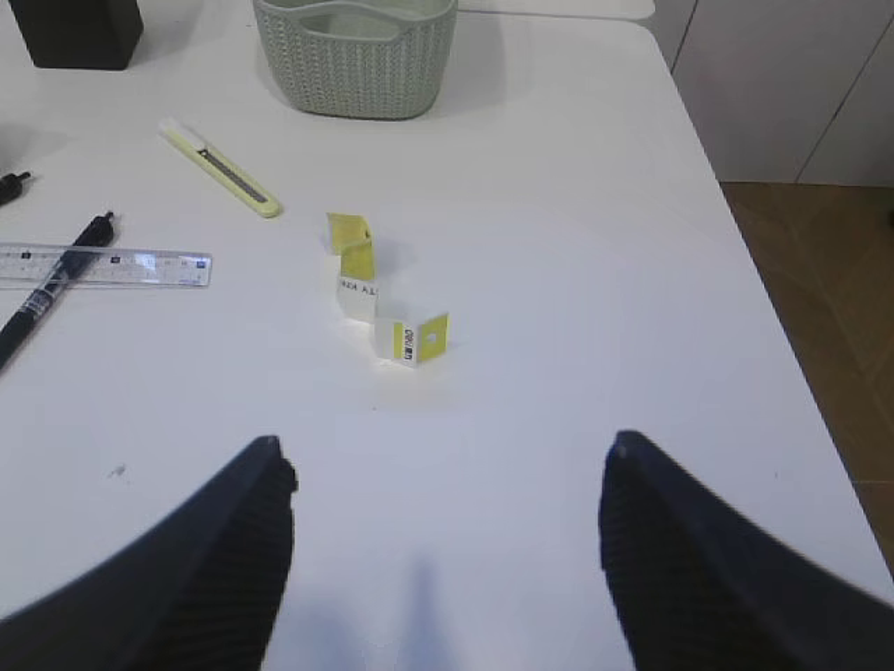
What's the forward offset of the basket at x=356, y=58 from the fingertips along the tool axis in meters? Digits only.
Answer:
0.437
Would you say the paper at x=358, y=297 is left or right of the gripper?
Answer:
left
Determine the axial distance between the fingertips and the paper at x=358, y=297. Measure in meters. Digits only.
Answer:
0.276
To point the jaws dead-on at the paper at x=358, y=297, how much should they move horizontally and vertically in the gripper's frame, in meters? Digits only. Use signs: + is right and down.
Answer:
-0.046, 0.089
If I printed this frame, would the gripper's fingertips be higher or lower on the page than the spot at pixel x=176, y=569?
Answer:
higher
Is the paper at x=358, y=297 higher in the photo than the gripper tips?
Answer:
yes
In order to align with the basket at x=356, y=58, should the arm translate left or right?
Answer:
left
